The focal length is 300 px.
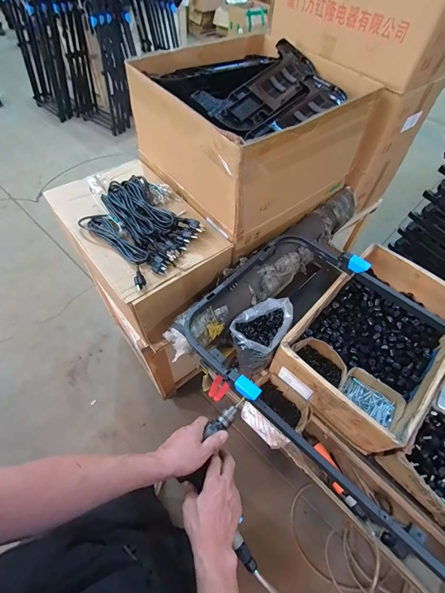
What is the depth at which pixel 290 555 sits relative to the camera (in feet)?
3.943

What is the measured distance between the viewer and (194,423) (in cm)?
61.0

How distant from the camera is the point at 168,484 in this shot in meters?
1.294

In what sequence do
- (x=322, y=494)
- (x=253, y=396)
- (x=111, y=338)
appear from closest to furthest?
(x=253, y=396) → (x=322, y=494) → (x=111, y=338)

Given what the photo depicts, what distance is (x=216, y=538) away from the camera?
18.20 inches

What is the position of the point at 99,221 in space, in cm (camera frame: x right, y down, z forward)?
(-36.1, -22.1, 88.1)

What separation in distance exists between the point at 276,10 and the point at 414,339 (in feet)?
3.804

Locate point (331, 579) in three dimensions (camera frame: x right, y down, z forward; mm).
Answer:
(405, 1049, 1094)

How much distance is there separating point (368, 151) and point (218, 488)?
109.2 centimetres

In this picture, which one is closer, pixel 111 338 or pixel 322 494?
pixel 322 494

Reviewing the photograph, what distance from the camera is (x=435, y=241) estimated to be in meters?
1.514

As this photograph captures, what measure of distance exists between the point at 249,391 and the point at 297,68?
3.309 ft

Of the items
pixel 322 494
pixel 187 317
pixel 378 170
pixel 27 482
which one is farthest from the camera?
pixel 322 494

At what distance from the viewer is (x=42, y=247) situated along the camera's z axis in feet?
6.667

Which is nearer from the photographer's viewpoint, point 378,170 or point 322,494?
point 378,170

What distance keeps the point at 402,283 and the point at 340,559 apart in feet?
3.656

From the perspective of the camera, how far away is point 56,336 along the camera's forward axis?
1707mm

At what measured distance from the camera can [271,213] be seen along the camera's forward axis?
2.831 feet

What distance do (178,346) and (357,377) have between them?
1.687 ft

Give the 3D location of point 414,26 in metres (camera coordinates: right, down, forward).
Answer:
(0.494, -0.696, 0.750)

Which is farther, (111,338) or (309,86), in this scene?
(111,338)

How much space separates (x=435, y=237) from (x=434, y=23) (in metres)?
1.031

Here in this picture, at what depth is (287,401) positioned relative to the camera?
0.851 metres
